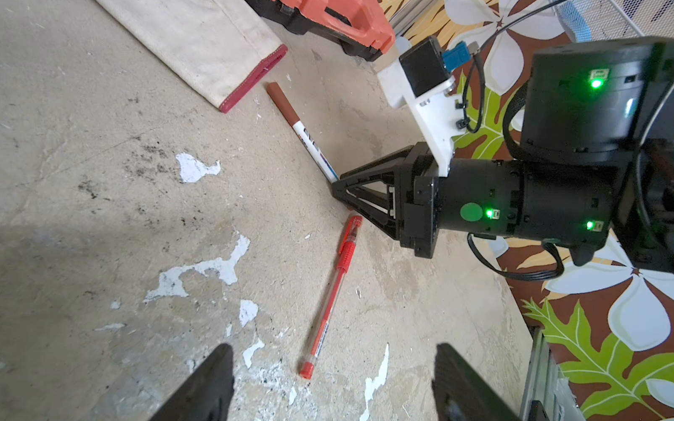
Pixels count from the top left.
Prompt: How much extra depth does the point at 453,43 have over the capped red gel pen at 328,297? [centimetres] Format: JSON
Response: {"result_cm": 40.8}

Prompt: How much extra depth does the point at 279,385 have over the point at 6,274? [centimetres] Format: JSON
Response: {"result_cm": 6.5}

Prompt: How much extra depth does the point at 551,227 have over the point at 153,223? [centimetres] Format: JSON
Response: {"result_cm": 3.3}

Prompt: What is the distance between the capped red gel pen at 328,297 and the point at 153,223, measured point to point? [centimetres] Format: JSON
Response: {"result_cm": 13.5}

